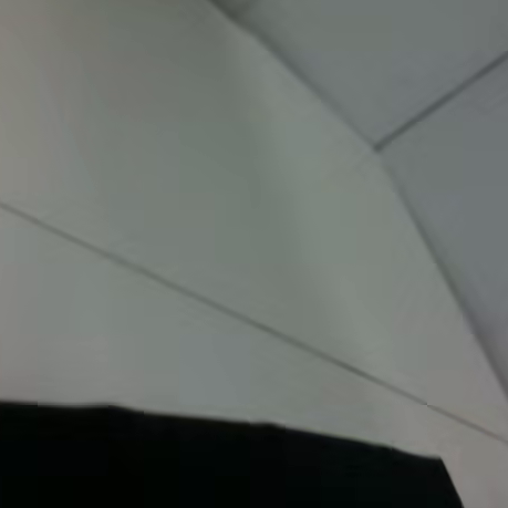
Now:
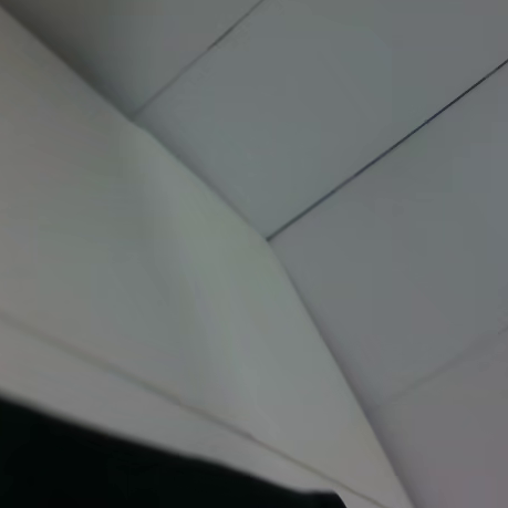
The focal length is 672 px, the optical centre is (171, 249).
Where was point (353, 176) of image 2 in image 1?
[473, 78]
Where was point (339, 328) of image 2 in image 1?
[443, 241]
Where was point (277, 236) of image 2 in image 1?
[382, 142]
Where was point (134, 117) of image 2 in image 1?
[237, 17]
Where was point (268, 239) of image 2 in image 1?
[375, 148]
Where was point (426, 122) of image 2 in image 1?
out of view
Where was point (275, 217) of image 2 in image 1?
[382, 122]
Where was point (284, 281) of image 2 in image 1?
[388, 191]
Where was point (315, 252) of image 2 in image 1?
[424, 161]
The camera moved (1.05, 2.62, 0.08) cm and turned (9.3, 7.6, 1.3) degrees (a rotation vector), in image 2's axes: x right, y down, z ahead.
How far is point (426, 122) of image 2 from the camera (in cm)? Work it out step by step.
Match in image 1: out of view, so can't triangulate
Depth ≈ 107.1 cm
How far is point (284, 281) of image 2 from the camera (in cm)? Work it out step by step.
Match in image 1: (388, 191)
Lens distortion: small
Without the rotation = (388, 191) rotated by (-9.3, -7.6, -1.3) degrees = (293, 297)
Shift in y = 297 − 281 = 16 px
Pixels from centre = 297 − 249 = 48 px
Depth = (focal length × move down − pixels from centre × move ahead) ÷ shift = (672 × 2.62 − 48 × 0.08) ÷ 16 = (1760.64 − 3.84) ÷ 16 = 1756.8 ÷ 16 = 109.8 cm
